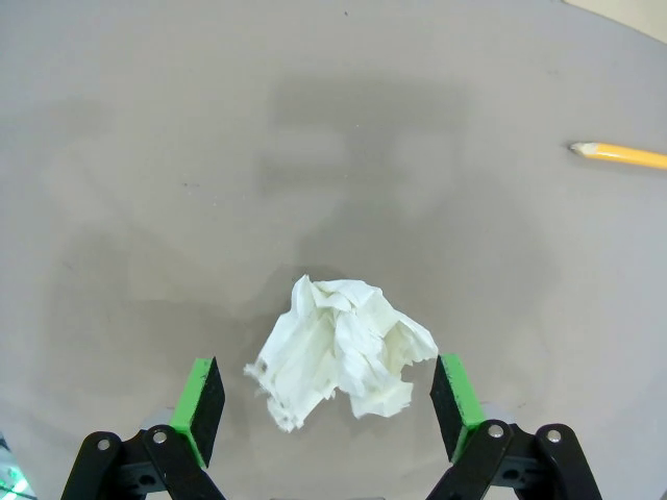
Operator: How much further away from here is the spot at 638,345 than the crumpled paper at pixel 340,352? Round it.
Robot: 1 inch.
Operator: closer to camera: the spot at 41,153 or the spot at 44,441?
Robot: The spot at 41,153.
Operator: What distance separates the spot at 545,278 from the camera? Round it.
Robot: 6 inches.
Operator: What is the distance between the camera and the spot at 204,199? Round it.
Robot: 6 inches.
